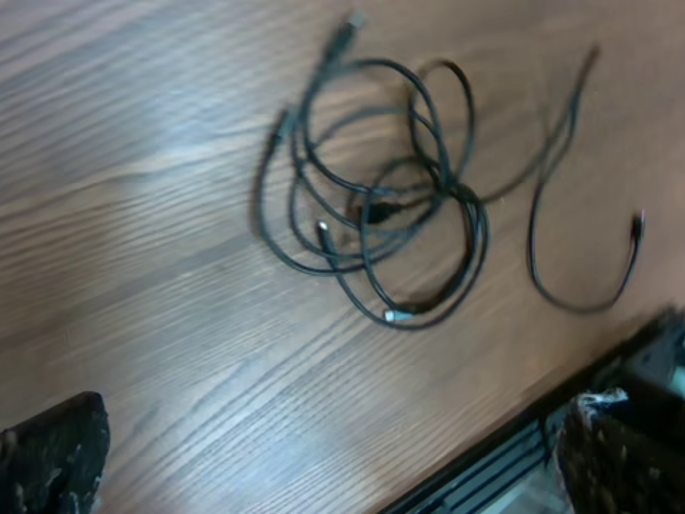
- Let me know the depth of the spot at (664, 206). A rough figure will do. Say it as you would aloud.
- Fifty-three centimetres
- I'm checking: the spot at (330, 334) further than 19 centimetres from the camera?
- Yep
- For this image, determine the depth of the spot at (581, 149). A rough figure will do. Say it as you would aloud.
- Forty-six centimetres
- Please give distance of the spot at (194, 56) from the spot at (201, 344). A rough figure will do. Say it as you would aloud.
- Twenty centimetres
- How far is the spot at (201, 344) from me, looking through this camera? A rough figure will do. Say it as you would aloud.
- Thirty-four centimetres
- Tell me the distance from the camera to the spot at (194, 56). A rough figure will do. Say it as you would aloud.
- Thirty-one centimetres
- How far away does the spot at (223, 387) sit from the point where this was shot? A rough figure will do. Say it as you would aloud.
- Thirty-five centimetres
- How far is the spot at (269, 256) from where the picture was taken? A rough figure will do. Say it as you would aloud.
- Thirty-five centimetres
